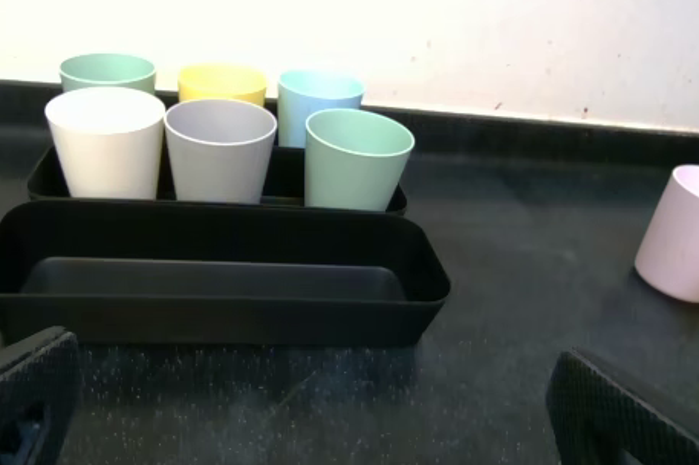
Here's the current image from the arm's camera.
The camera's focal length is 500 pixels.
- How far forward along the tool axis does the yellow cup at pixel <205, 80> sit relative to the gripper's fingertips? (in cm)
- 33.8 cm
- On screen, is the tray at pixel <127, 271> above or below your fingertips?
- above
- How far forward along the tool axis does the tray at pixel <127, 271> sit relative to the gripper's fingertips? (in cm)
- 19.8 cm
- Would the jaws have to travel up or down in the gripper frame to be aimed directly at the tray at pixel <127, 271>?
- down
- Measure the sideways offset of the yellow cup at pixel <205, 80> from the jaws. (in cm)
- 9.0 cm to the left
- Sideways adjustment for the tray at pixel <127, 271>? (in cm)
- 11.9 cm to the left
